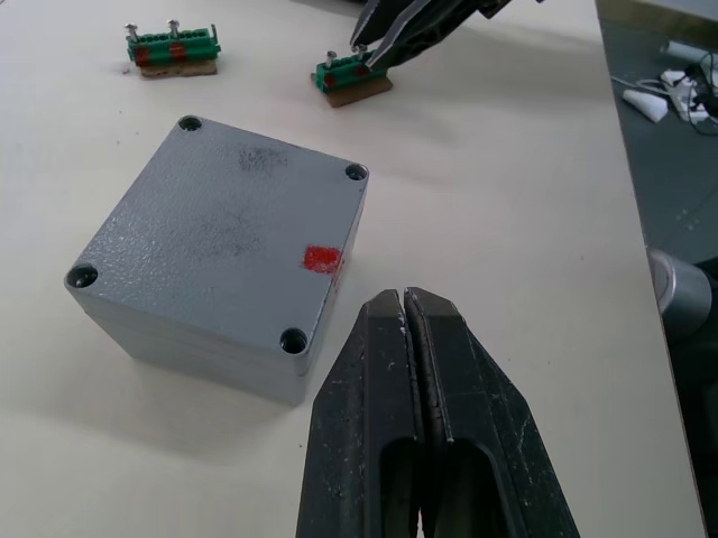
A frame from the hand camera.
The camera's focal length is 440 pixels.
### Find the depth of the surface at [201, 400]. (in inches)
6.3

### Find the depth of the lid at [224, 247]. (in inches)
5.1

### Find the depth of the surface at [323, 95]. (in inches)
10.0

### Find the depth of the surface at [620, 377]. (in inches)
7.6

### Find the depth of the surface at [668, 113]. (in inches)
53.8

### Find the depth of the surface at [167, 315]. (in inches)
4.5

